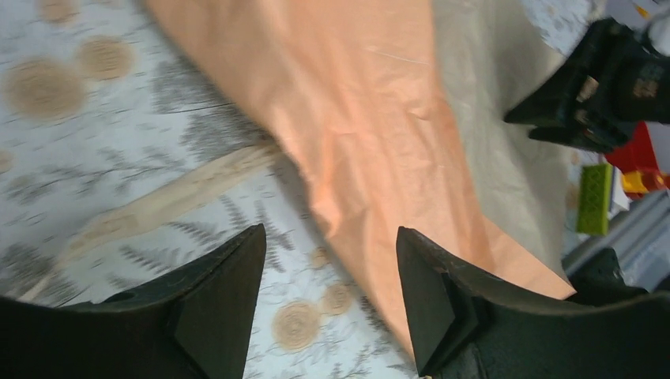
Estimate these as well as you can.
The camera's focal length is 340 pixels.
<question>For this photo, is point (563,42) or point (156,95) closer to the camera?
A) point (563,42)
B) point (156,95)</question>
<answer>B</answer>
<question>Pick the nearer of point (500,186) and point (331,222).
A) point (500,186)
B) point (331,222)</question>
<answer>B</answer>
<question>Which sits further from the lens, point (552,89) or point (101,157)?
A) point (552,89)
B) point (101,157)</question>
<answer>A</answer>
<question>the depth at point (222,299)?
A) 16.8 cm
B) 9.2 cm
C) 30.9 cm</question>
<answer>B</answer>
<question>Give the 3D distance separating point (563,42) and point (222,299).
A) 57.1 cm
B) 30.9 cm
C) 16.8 cm</question>
<answer>A</answer>
<question>Estimate, in the real 3D scene, the distance from point (101,157) to point (500,186).
A) 38.6 cm
B) 82.2 cm</question>
<answer>A</answer>
